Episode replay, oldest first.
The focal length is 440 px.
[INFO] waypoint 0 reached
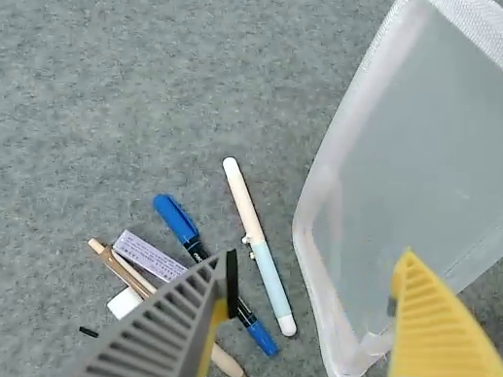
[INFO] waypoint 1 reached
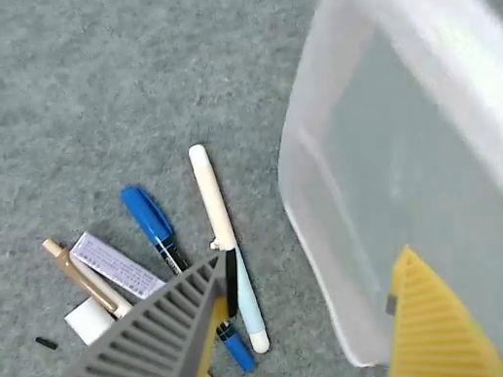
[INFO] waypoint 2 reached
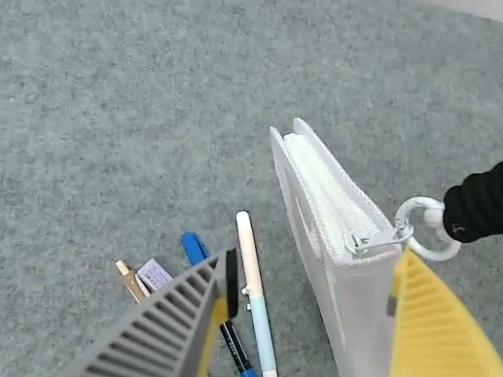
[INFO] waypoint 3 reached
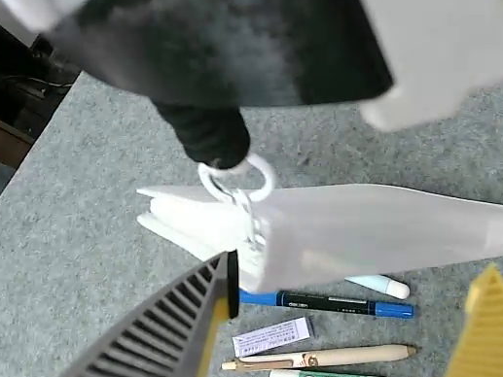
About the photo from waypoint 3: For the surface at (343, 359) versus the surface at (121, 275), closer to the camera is the surface at (343, 359).
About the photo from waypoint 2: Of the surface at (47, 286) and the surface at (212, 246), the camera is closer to the surface at (47, 286).
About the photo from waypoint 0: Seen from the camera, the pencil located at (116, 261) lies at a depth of 30.1 cm.
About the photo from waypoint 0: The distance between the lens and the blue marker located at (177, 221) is 32.0 cm.
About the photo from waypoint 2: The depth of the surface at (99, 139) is 36.8 cm.
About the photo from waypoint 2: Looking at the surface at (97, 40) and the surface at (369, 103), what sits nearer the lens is the surface at (97, 40).
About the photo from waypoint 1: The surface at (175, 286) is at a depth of 11.0 cm.
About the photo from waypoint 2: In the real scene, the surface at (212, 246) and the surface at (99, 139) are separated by 12.8 cm, point to point.
